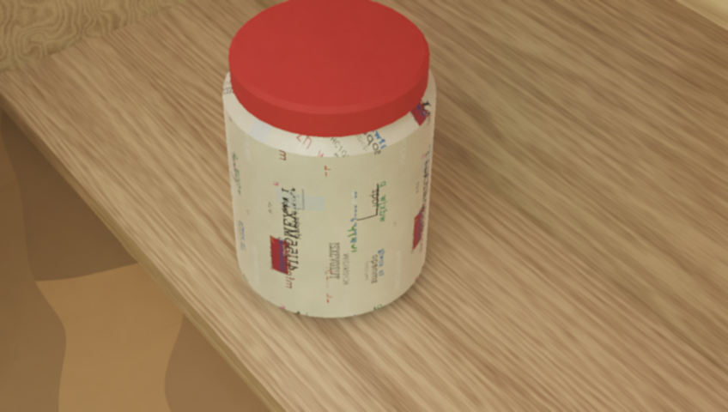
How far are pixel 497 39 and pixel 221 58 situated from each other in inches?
7.61

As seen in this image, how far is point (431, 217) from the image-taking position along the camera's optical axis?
56.3 cm

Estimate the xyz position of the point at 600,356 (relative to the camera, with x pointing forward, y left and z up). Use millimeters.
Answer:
(501, -101, -65)

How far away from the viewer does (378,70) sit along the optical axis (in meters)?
0.45

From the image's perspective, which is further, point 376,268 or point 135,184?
point 135,184

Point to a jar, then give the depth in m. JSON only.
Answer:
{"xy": [330, 154], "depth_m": 0.445}

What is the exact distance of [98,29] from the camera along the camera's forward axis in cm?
66.9

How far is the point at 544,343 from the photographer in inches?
19.91

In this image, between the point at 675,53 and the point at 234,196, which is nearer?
the point at 675,53

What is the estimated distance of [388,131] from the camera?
451 mm

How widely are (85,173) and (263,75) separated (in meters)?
0.17

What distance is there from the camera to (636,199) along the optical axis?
493 millimetres

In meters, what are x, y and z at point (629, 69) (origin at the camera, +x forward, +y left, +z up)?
(0.463, -0.105, 0.054)

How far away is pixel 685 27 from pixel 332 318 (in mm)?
195

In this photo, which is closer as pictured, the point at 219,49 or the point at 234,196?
the point at 234,196

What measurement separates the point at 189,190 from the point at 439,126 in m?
0.13

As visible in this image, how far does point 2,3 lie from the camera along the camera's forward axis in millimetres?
620

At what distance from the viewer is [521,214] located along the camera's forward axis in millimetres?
566
